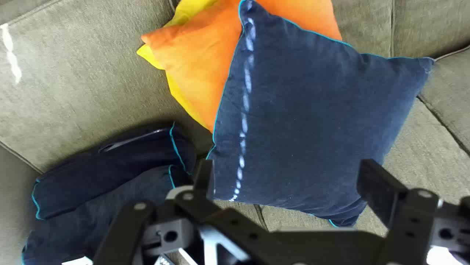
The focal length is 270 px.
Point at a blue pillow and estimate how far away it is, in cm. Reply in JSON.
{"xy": [317, 99], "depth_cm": 46.9}
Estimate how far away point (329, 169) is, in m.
0.53
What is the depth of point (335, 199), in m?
0.56
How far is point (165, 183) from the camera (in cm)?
60.9
